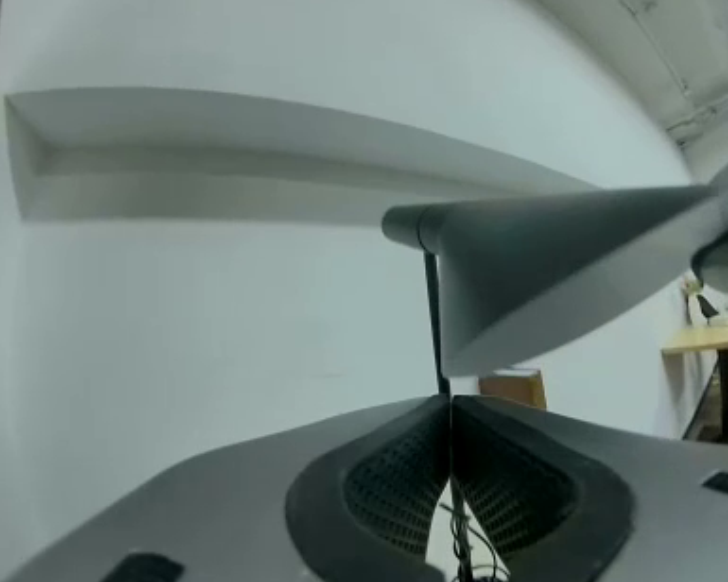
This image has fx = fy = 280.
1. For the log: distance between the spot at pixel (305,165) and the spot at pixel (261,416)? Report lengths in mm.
They're about 476 mm apart.
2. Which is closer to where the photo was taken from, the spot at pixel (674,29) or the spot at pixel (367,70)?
The spot at pixel (367,70), it seems.
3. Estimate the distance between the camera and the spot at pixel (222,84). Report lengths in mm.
383 mm from the camera.
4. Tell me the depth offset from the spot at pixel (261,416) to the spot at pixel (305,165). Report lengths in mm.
109 mm behind.
